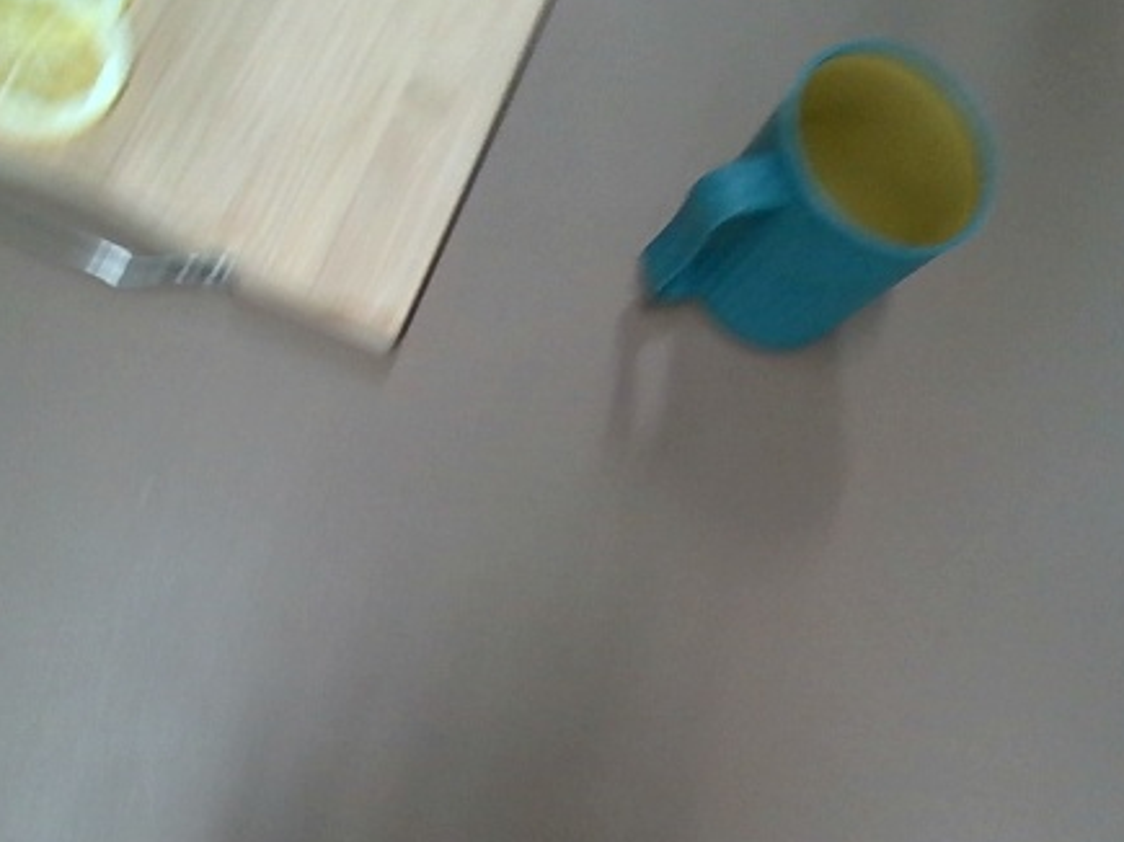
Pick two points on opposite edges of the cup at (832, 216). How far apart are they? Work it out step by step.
Actual size: about 7.2 cm
Edges: (753, 142), (898, 278)
Size in the image = sqrt((898 - 753)^2 + (278 - 142)^2) = 199 px
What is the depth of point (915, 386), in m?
0.452
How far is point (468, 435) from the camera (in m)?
0.388
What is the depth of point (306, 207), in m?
0.373
